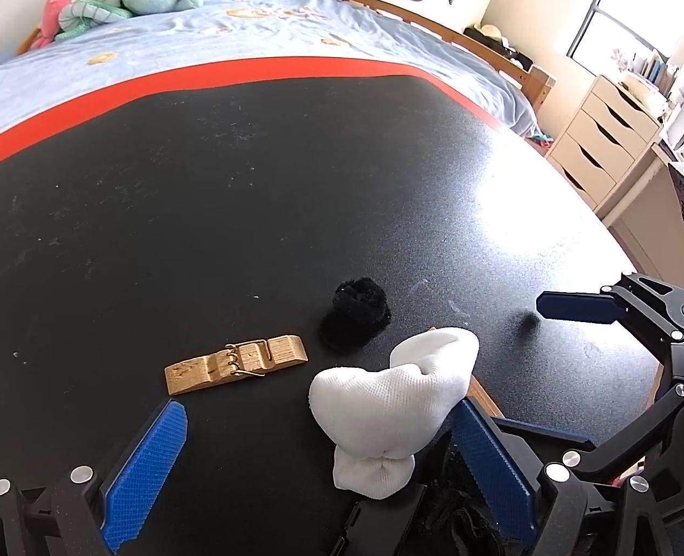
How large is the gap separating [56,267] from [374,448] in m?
0.18

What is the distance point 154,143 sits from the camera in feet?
0.66

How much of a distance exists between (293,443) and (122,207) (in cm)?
16.0

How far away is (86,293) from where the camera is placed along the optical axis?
0.13 meters

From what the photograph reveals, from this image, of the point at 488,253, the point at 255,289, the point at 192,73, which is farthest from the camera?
the point at 192,73

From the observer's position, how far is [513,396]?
0.15m

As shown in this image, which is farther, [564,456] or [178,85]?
[178,85]

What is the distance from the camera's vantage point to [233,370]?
121 millimetres

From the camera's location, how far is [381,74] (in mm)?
374

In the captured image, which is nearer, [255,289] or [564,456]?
[564,456]

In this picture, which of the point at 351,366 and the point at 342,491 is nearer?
the point at 342,491

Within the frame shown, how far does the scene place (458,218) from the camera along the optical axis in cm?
22.4

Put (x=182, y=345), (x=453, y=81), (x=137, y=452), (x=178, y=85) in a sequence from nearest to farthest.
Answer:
1. (x=137, y=452)
2. (x=182, y=345)
3. (x=178, y=85)
4. (x=453, y=81)

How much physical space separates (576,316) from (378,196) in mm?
149

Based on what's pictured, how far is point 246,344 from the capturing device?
0.13 meters

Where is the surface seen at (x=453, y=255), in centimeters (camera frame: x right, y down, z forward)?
(6.9, -1.5, 20.1)

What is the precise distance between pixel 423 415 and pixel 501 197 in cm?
23.2

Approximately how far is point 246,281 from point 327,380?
7.3 centimetres

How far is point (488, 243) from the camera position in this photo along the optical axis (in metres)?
0.22

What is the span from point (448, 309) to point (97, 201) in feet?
0.71

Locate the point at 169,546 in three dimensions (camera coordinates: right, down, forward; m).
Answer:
(-0.062, 0.097, 0.081)

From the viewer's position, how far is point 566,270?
0.23 meters

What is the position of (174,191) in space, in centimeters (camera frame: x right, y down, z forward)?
(-9.9, -5.4, 17.8)
